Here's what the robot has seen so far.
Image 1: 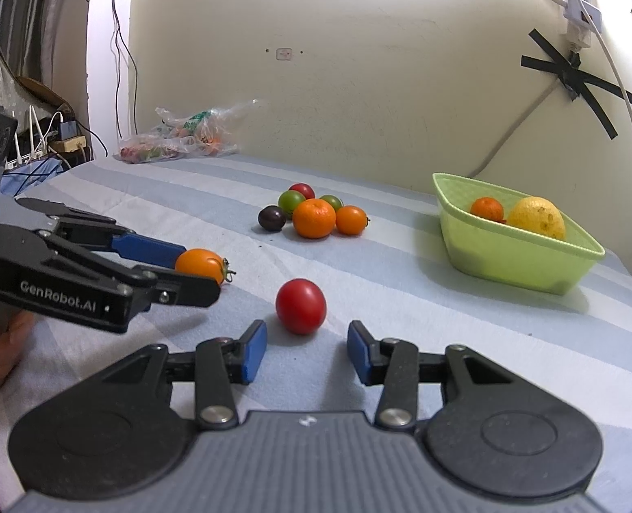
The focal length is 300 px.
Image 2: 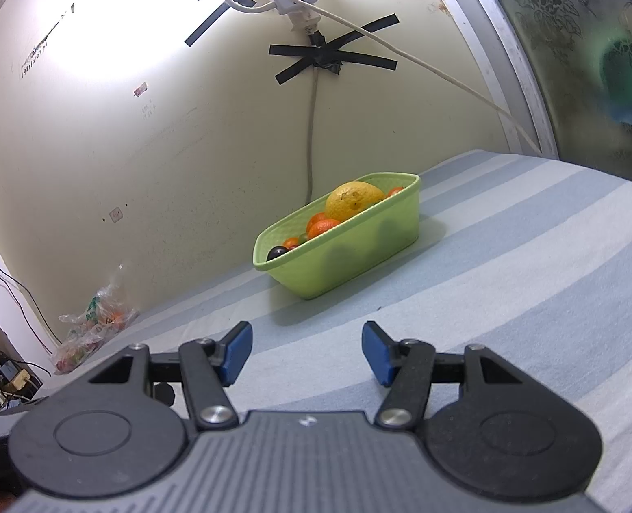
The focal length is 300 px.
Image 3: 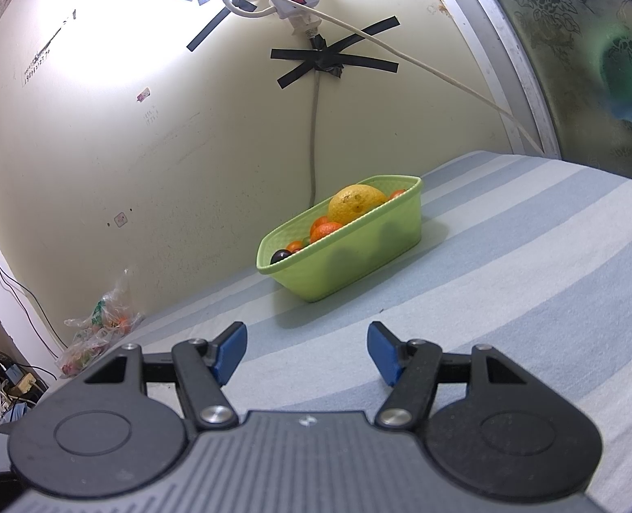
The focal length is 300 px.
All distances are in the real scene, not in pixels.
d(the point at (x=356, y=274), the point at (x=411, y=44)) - 42.3 cm
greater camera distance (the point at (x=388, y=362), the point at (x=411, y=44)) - the point at (x=411, y=44)
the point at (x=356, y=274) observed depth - 27.6 cm
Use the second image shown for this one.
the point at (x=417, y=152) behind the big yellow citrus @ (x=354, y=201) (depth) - 19.2 cm
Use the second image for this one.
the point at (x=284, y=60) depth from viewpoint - 42.8 cm
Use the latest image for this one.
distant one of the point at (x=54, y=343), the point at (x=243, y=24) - the point at (x=54, y=343)
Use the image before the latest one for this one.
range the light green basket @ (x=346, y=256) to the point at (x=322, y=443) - 21.7 cm
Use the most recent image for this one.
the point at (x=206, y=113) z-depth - 46.8 cm
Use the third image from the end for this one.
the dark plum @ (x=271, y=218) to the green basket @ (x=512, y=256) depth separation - 7.1 cm
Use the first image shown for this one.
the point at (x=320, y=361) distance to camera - 15.7 cm
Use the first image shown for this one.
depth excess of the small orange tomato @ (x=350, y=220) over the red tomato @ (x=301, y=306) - 12.0 cm
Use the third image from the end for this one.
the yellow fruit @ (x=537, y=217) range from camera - 22.9 cm
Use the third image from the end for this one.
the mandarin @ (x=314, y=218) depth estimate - 26.5 cm
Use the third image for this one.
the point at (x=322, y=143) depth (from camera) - 48.7 cm
